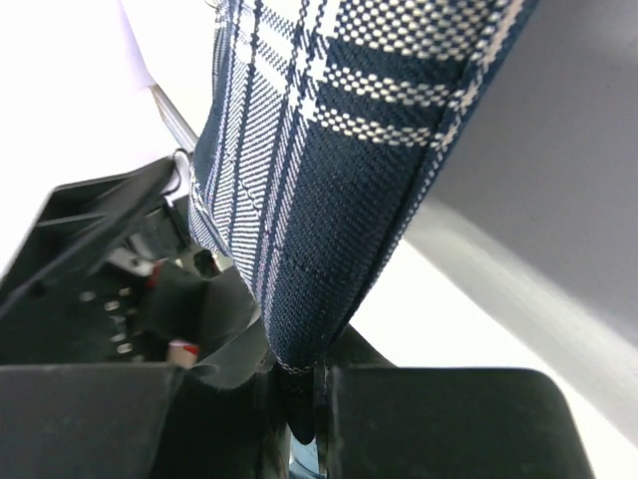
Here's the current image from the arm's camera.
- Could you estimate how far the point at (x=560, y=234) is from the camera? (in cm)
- The depth is 11.3 cm.
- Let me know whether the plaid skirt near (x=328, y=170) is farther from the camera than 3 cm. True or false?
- True.
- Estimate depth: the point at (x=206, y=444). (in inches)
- 1.5 in from the camera.
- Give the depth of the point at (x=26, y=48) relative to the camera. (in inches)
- That's 22.4 in.
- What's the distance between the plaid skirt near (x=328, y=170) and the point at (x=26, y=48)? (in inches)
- About 28.2 in apart.
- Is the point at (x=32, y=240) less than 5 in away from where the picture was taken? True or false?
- False.
